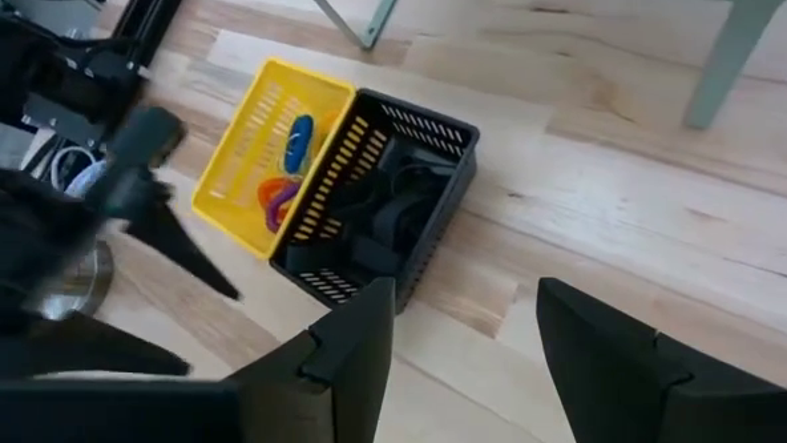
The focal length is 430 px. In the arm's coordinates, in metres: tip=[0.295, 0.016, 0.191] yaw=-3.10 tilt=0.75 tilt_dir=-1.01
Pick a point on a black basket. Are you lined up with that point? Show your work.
Black basket: at (446, 153)
Where the gripper would land if lowered vertically: (571, 324)
Error right in the image ≈ -0.084 m
Error up in the image ≈ 0.135 m
Image right, in the arm's axes = (cos(yaw), sin(yaw)) = (cos(-3.10), sin(-3.10)) = (-0.999, -0.042)
Image up, in the arm's axes = (-sin(yaw), cos(yaw)) = (0.042, -0.999)
Move = error right * image right + error up * image up = -0.084 * (-0.999, -0.042) + 0.135 * (0.042, -0.999) = (0.090, -0.131) m
New position = tip + move = (0.295, 0.016) + (0.090, -0.131) = (0.385, -0.115) m
Distance to move = sqrt(0.090^2 + (-0.131)^2) = 0.159 m
Lined up (within 0.02 m)? 0.159 >= 0.02, so no
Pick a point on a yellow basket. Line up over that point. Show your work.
Yellow basket: at (237, 144)
Where the gripper would land if lowered vertically: (571, 324)
Error right in the image ≈ -0.271 m
Error up in the image ≈ 0.160 m
Image right, in the arm's axes = (cos(yaw), sin(yaw)) = (cos(-3.10), sin(-3.10)) = (-0.999, -0.042)
Image up, in the arm's axes = (-sin(yaw), cos(yaw)) = (0.042, -0.999)
Move = error right * image right + error up * image up = -0.271 * (-0.999, -0.042) + 0.160 * (0.042, -0.999) = (0.277, -0.148) m
New position = tip + move = (0.295, 0.016) + (0.277, -0.148) = (0.572, -0.132) m
Distance to move = sqrt(0.277^2 + (-0.148)^2) = 0.314 m
Lined up before the move (within 0.02 m)? 0.314 >= 0.02, so no
